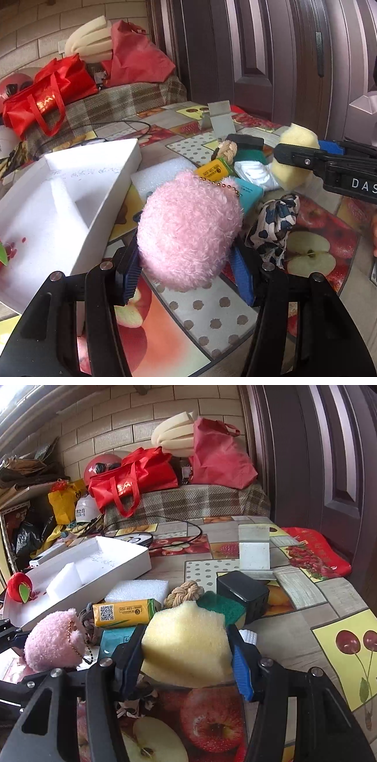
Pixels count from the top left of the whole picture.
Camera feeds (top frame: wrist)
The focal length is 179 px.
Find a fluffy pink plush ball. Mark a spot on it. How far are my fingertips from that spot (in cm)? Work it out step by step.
Where the fingertips would meet: at (185, 236), depth ≈ 13.1 cm
Fluffy pink plush ball: at (188, 229), depth ≈ 8.5 cm
Ahead = object depth − fingertip depth = 8.5 − 13.1 = -4.6 cm
Right of the fingertips ≈ 0.2 cm
Down from the fingertips ≈ -1.6 cm
Total distance = √(ahead² + right² + down²) = √((-4.6)² + 0.2² + (-1.6)²) = 4.9 cm
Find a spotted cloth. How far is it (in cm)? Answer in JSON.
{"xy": [275, 226], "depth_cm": 12.0}
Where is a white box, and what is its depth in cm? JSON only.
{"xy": [119, 176], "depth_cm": 20.7}
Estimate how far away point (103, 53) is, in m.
0.557
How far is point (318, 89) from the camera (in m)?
0.338
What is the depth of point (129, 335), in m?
0.100
